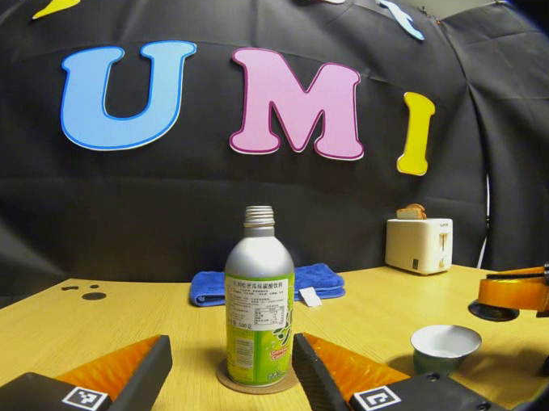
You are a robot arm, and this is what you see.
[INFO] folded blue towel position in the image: x=313, y=279
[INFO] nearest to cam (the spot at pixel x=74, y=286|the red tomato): Not in view
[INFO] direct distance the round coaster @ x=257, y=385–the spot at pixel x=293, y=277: 5 in
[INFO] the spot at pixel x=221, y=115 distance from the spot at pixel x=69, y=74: 14 in
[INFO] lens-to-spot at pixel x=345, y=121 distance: 22 in
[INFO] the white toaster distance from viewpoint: 23 in
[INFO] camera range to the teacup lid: Not in the image
